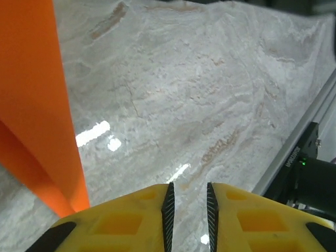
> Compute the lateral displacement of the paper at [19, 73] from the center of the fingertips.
Left by 2.4 inches
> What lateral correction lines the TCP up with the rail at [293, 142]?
Right by 5.5 inches
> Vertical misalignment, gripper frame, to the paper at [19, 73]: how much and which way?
Up by 1.6 inches
